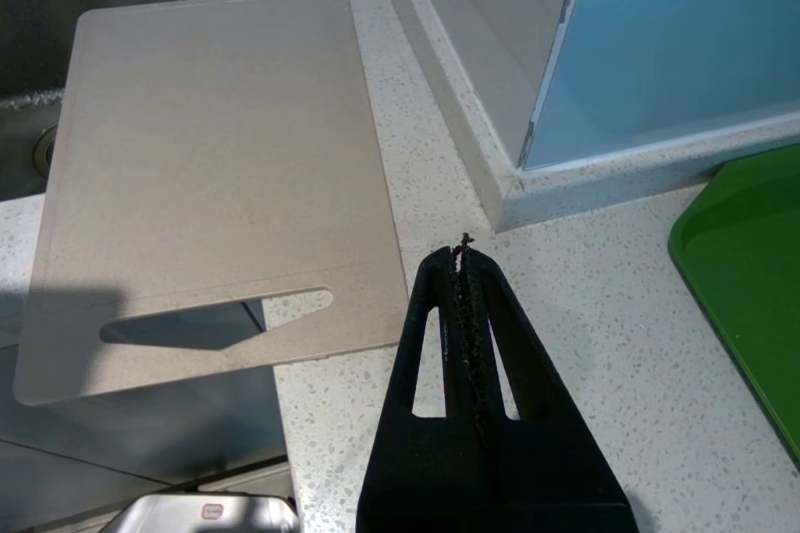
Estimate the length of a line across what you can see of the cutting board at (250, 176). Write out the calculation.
Physical size ≈ 24.7 cm
Endpoints: (43, 211), (378, 155)
Size in the image = √((378 - 43)² + (211 - 155)²) = 340 px
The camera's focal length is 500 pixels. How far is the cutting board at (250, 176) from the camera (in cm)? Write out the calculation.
Depth = focal length · physical size / size in the image = 500 · 24.7 / 340 = 36.3 cm
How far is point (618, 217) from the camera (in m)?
0.376
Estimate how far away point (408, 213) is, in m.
0.371
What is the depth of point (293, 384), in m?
0.316
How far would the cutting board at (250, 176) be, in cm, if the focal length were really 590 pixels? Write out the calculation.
Depth = focal length · physical size / size in the image = 590 · 24.7 / 340 = 42.9 cm
